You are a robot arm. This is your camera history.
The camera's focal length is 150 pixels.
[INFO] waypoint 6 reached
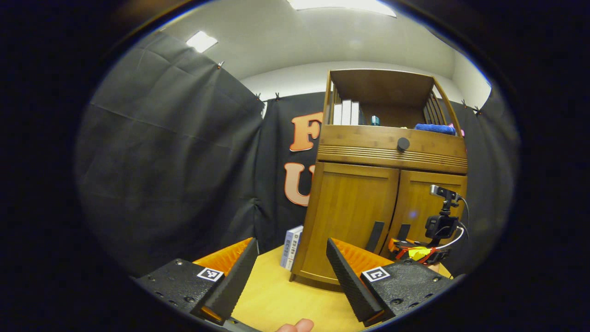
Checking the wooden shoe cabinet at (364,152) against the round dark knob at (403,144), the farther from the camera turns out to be the wooden shoe cabinet.
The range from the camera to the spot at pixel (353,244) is 37.2cm.
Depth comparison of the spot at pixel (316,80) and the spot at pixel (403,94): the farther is the spot at pixel (316,80).
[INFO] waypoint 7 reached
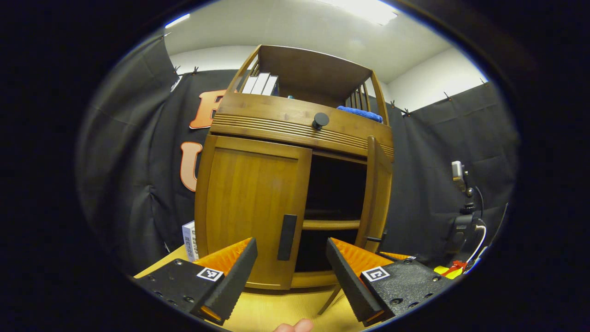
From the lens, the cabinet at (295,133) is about 35.0cm away.
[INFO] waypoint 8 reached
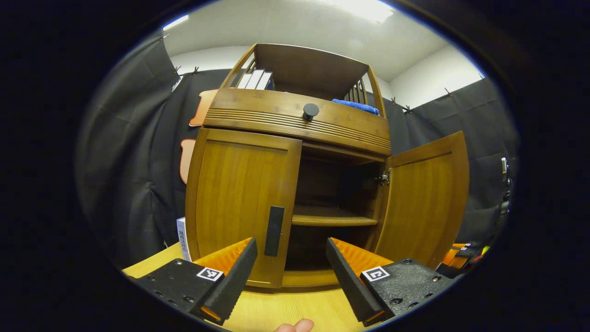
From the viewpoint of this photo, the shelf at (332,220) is 37.0cm away.
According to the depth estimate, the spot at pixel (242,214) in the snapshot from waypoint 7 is 31.5cm from the camera.
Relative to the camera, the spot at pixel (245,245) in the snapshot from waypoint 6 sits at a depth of 12.8cm.
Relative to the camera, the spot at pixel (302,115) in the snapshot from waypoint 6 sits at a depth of 102.7cm.
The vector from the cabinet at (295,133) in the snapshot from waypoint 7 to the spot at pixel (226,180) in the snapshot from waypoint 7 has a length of 20.7cm.
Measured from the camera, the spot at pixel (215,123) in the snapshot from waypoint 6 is 77.2cm away.
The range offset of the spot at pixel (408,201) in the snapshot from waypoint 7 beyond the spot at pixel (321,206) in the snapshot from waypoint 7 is 18.2cm.
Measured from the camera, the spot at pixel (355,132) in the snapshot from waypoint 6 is 44.1cm away.
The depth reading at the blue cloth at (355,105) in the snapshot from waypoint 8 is 41.1cm.
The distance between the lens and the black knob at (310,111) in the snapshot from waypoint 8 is 31.9cm.
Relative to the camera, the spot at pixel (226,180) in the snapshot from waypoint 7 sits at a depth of 31.6cm.
